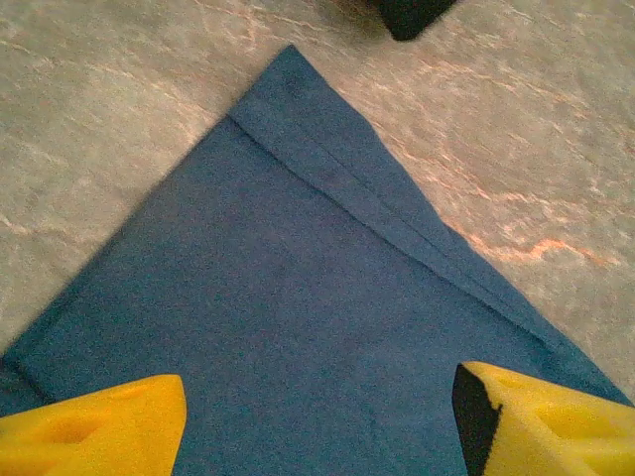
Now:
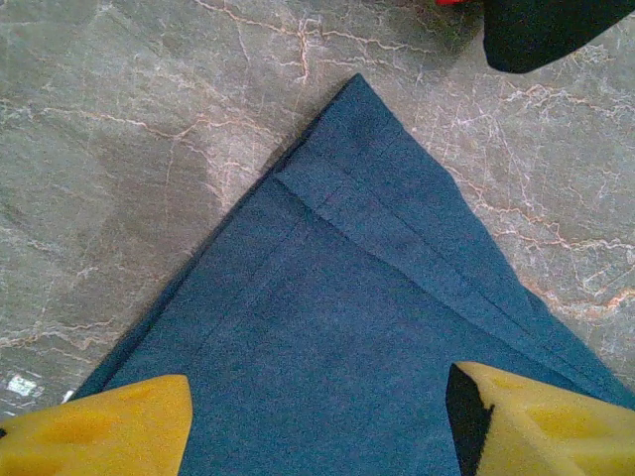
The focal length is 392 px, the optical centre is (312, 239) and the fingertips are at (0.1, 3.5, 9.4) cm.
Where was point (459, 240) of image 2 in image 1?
[381, 176]
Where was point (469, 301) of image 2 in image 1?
[393, 227]
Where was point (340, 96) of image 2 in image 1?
[278, 58]
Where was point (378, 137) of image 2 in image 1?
[309, 90]
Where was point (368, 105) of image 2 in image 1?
[299, 65]
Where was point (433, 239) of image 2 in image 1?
[356, 171]
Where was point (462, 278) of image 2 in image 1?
[385, 206]
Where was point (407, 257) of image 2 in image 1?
[335, 185]
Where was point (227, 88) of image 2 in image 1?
[193, 53]
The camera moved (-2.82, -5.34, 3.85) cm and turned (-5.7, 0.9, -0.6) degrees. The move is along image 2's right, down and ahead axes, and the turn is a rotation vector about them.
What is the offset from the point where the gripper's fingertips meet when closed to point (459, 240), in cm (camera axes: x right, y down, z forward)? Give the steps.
In image 1: (381, 176)
Lens distortion: small
Corrected for the turn = (381, 176) rotated by (5.7, -0.9, 0.6) degrees = (377, 136)
Shift in y = 136 - 240 = -104 px
Pixels from centre = 136 - 239 = -103 px
Depth = (focal length * move down - pixels from centre * move ahead) / shift = (392 * (-5.34) - (-103) * 3.85) / (-104) = (-2093.28 - (-396.55)) / (-104) = -1696.73 / (-104) = 16.3 cm
Right of the camera = (x - centre x) * depth / focal length = (459 - 312) * 16.3 / 392 = 6.1 cm
Down from the camera = (y - centre y) * depth / focal length = (240 - 239) * 16.3 / 392 = 0.0 cm
From the fingertips = (right, down, depth) - fingertips = (6.1, 0.0, 16.3) - (0.1, 3.5, 9.4) = (6.0, -3.5, 6.9) cm
Between the fingers? no
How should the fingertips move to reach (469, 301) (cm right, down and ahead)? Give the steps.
In image 1: (393, 227)
Lens distortion: small
Corrected for the turn = (393, 227) rotated by (5.7, -0.9, 0.6) degrees = (388, 189)
Shift in y = 189 - 301 = -112 px
Pixels from centre = 189 - 239 = -50 px
Depth = (focal length * move down - pixels from centre * move ahead) / shift = (392 * (-5.34) - (-50) * 3.85) / (-112) = (-2093.28 - (-192.5)) / (-112) = -1900.78 / (-112) = 17.0 cm
Right of the camera = (x - centre x) * depth / focal length = (469 - 312) * 17.0 / 392 = 6.8 cm
Down from the camera = (y - centre y) * depth / focal length = (301 - 239) * 17.0 / 392 = 2.7 cm
From the fingertips = (right, down, depth) - fingertips = (6.8, 2.7, 17.0) - (0.1, 3.5, 9.4) = (6.7, -0.8, 7.6) cm
Between the fingers? no
